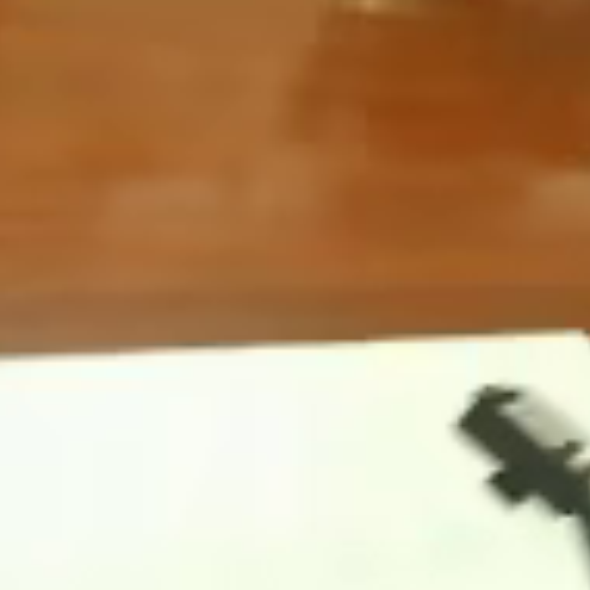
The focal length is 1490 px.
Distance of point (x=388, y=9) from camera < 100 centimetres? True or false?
False
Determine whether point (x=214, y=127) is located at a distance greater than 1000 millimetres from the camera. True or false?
True
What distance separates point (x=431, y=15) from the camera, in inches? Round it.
About 140 inches
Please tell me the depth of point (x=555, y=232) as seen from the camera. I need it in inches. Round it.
About 120 inches
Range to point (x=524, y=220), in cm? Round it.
About 303 centimetres
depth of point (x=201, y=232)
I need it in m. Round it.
About 2.53 metres
